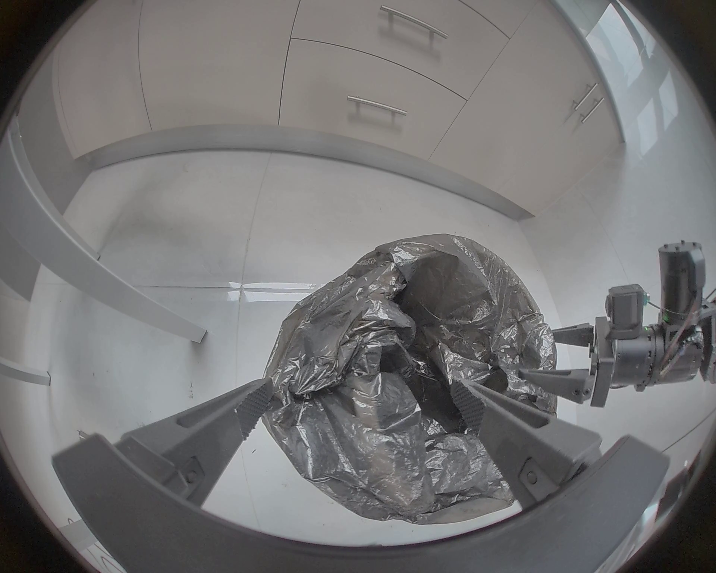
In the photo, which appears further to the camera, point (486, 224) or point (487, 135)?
point (486, 224)

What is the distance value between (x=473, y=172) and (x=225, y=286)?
821mm

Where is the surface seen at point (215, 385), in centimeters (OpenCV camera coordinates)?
(-22.6, 15.6, 24.4)

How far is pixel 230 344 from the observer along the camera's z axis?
279mm

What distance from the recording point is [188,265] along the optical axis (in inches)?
11.90

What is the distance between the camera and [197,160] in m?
0.404

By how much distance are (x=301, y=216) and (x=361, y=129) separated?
0.974 feet

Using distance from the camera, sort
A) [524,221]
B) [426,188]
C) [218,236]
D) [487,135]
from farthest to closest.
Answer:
[524,221] > [426,188] > [487,135] > [218,236]

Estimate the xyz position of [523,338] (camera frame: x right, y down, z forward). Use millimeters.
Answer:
(173, 53, 160)

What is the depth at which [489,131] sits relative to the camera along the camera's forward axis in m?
0.415

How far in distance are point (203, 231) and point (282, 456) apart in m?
0.453

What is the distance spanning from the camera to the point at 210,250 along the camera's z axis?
0.329 m

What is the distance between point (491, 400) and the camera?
6.4 cm

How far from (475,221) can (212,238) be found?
880 mm

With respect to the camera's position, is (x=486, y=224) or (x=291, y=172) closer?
(x=291, y=172)

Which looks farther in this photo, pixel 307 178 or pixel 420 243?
pixel 307 178

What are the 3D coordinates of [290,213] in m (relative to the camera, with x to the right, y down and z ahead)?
(-0.157, -0.173, 0.423)

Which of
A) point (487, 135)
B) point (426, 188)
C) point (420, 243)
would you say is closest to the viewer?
point (420, 243)

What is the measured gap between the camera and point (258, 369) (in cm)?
27.9

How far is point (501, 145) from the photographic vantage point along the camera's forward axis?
454mm

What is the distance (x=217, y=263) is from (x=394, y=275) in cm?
36.0

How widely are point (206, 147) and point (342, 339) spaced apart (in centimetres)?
73.5

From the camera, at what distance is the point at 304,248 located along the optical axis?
398 mm
